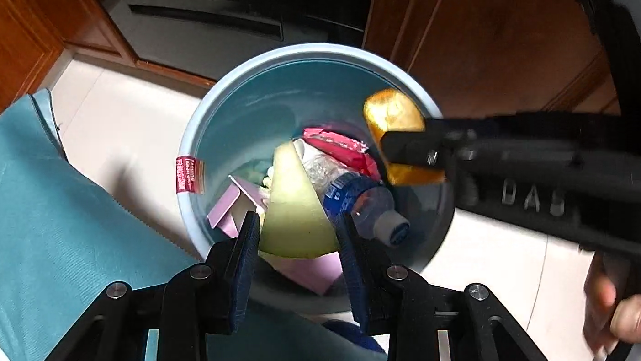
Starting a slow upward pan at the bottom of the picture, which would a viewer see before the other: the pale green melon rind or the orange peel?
The pale green melon rind
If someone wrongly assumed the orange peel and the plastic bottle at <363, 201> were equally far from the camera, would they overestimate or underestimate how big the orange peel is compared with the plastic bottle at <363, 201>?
Overestimate
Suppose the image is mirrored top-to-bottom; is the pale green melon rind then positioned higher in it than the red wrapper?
Yes
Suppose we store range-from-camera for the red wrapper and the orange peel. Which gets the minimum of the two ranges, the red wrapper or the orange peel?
The orange peel
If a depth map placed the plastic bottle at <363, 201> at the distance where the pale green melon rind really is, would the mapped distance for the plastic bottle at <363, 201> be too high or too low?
Too low
